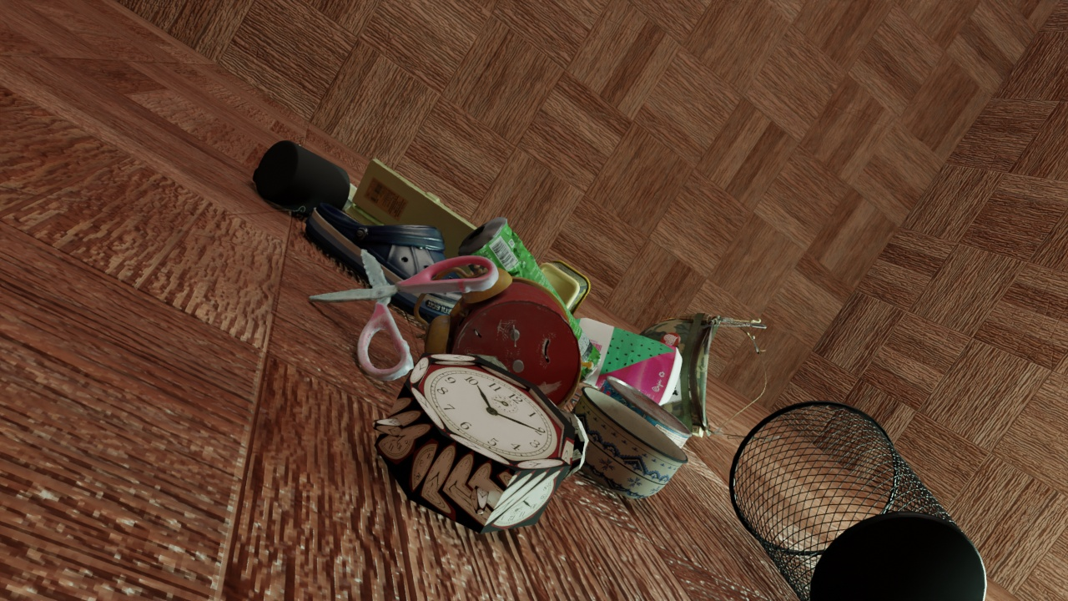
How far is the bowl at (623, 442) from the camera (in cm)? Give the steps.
Opposite edges: (572, 409), (672, 476)
Real size parallel to the image plane ≈ 11.0 cm
Size in pixels = √((672 - 572)² + (476 - 409)²) = 120 px
Focal length ≈ 770 px
Depth = focal length · real size / size in pixels = 770 · 11.0 / 120 = 70.6 cm
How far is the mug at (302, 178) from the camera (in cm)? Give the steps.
Opposite edges: (259, 161), (345, 205)
Real size parallel to the image plane ≈ 12.3 cm
Size in pixels = √((345 - 259)² + (205 - 161)²) = 97 px
Depth = focal length · real size / size in pixels = 770 · 12.3 / 97 = 97.6 cm
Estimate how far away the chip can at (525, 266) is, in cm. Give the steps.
Opposite edges: (468, 233), (598, 367)
Real size parallel to the image plane ≈ 22.7 cm
Size in pixels = √((598 - 468)² + (367 - 233)²) = 187 px
Depth = focal length · real size / size in pixels = 770 · 22.7 / 187 = 93.5 cm
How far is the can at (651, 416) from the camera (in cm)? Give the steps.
Opposite edges: (604, 380), (688, 440)
Real size parallel to the image plane ≈ 13.2 cm
Size in pixels = √((688 - 604)² + (440 - 380)²) = 103 px
Depth = focal length · real size / size in pixels = 770 · 13.2 / 103 = 98.7 cm
